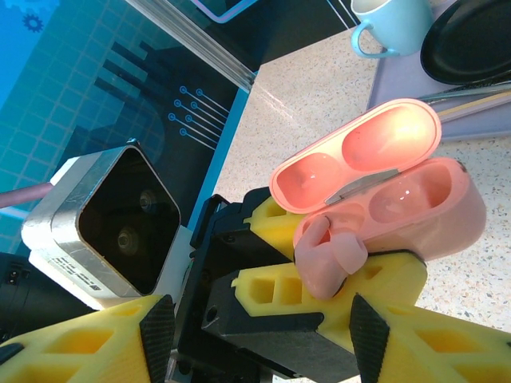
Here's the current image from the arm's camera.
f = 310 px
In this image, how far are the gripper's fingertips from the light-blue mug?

around 44.5 centimetres

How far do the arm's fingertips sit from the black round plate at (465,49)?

around 44.3 centimetres

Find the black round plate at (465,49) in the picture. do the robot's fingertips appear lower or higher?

lower

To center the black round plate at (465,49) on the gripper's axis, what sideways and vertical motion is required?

right by 25.6 centimetres, up by 6.4 centimetres

